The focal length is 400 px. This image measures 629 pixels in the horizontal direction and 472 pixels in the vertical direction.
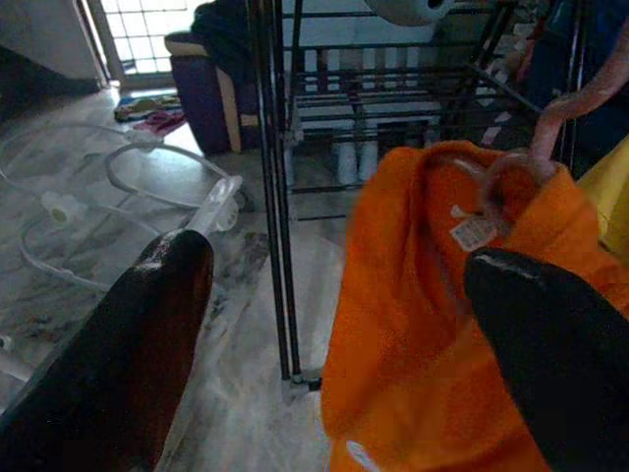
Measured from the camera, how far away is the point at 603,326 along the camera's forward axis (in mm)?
64

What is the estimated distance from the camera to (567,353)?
67 mm

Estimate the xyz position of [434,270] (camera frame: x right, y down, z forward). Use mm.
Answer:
(65, 21, 221)

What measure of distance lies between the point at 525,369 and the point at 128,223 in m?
1.347

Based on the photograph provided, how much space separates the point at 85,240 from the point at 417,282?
1241mm

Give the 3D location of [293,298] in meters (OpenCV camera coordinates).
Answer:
(-0.046, 0.125, 0.773)

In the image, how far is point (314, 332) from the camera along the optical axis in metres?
0.956

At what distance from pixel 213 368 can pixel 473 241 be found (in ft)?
2.666

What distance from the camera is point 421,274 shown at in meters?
0.223

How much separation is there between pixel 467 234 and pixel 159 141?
1118mm

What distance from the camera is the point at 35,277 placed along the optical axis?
42.70 inches

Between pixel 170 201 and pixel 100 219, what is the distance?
22.4cm

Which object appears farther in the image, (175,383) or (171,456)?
(171,456)

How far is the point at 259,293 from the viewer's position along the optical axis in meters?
1.047

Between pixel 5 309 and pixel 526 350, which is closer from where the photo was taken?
pixel 526 350

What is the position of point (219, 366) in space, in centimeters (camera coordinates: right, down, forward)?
(-21.9, 29.7, 89.2)

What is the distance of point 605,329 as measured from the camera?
63 millimetres

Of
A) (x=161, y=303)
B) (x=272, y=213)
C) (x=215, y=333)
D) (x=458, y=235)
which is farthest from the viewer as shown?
(x=215, y=333)

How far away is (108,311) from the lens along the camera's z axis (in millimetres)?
66

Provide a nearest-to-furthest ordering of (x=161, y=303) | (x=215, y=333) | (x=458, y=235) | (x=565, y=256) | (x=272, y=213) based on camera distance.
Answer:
(x=161, y=303), (x=565, y=256), (x=458, y=235), (x=272, y=213), (x=215, y=333)

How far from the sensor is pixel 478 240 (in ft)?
0.649

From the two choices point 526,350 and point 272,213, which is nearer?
point 526,350

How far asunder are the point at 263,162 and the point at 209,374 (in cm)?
49.7
